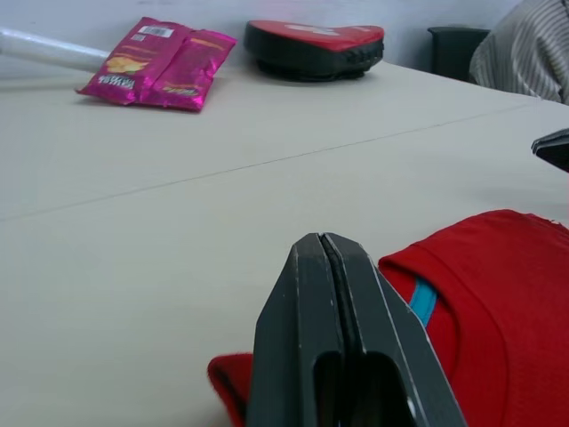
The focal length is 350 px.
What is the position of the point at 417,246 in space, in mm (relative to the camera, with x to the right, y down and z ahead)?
(66, 17, 174)

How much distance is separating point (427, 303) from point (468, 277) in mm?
30

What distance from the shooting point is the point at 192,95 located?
0.39 m

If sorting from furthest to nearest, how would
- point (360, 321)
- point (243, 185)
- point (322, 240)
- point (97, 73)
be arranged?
point (97, 73) → point (243, 185) → point (322, 240) → point (360, 321)

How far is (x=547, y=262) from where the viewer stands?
0.17 meters

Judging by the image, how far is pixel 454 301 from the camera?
140 millimetres

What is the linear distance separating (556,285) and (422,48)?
0.77 m

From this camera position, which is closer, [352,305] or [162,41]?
[352,305]

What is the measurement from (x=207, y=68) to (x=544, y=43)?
0.81 metres

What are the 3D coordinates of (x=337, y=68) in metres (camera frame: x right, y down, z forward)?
(0.077, -0.210, 0.507)

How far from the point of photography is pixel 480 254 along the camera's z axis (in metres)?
0.17

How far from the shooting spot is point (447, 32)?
2.576 feet

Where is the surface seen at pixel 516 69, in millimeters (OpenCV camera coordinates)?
(536, -330, 799)

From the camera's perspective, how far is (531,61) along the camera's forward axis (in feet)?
2.62

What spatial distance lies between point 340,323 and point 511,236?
0.17 m

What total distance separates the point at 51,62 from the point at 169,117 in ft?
0.55

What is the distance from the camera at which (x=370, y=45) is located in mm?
530

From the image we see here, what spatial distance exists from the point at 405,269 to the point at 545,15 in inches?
38.22

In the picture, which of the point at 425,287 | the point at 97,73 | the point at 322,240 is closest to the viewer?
the point at 322,240

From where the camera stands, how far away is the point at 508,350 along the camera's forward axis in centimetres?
12.5

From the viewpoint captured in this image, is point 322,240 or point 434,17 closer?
point 322,240

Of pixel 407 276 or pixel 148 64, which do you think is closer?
pixel 407 276

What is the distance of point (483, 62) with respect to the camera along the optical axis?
82.3 centimetres
